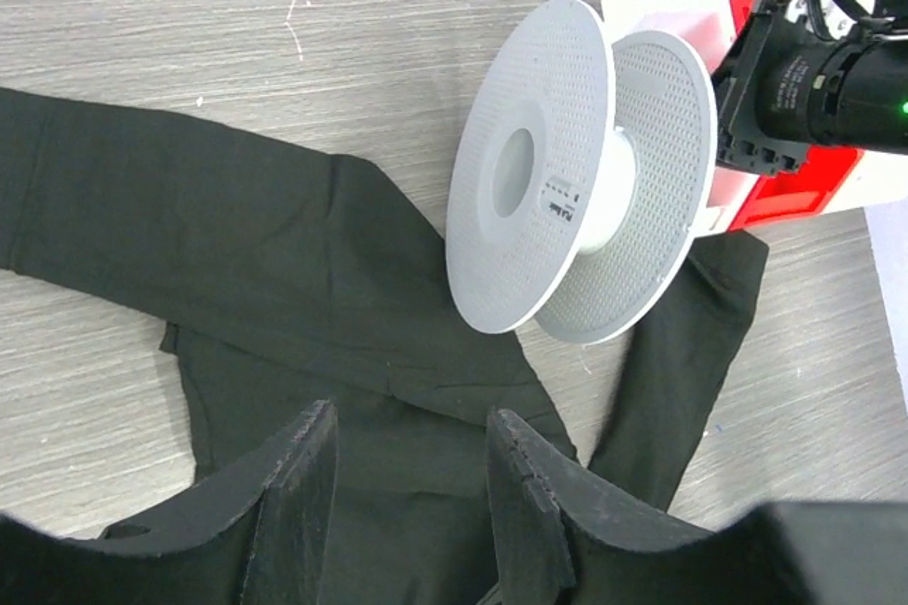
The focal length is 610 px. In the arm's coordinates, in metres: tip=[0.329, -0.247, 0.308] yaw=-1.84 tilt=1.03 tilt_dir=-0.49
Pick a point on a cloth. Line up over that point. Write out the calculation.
Cloth: pixel (233, 232)
Going straight down, the gripper lands at: (265, 415)
Gap right in the picture ≈ -0.027 m
Gap up in the picture ≈ 0.122 m
Picture right, in the arm's axes = (cos(yaw), sin(yaw)) = (cos(-1.84), sin(-1.84)) = (-0.266, -0.964)
Picture up, in the arm's axes = (-sin(yaw), cos(yaw)) = (0.964, -0.266)
Move = gap right × picture right + gap up × picture up = -0.027 × (-0.266, -0.964) + 0.122 × (0.964, -0.266) = (0.125, -0.006) m
Goal = tip + move = (0.329, -0.247) + (0.125, -0.006) = (0.454, -0.253) m
Length of the move = √(0.125² + (-0.006)²) = 0.125 m
Already lined up (within 0.02 m)? 0.125 ≥ 0.02, so no
